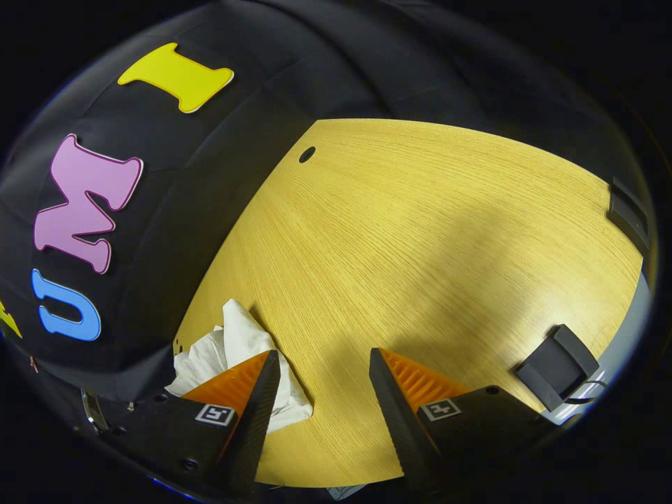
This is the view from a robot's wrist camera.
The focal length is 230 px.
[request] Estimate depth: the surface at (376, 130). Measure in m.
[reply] Roughly 0.354 meters.
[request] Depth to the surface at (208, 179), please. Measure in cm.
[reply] Roughly 47.4 centimeters.
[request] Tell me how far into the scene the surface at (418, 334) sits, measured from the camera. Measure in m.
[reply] Roughly 0.177 meters.
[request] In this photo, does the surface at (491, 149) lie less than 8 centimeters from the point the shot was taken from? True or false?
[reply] False.
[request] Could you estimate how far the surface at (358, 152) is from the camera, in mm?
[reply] Roughly 361 millimeters.
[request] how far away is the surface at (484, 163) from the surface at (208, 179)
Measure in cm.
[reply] Roughly 56.9 centimeters.
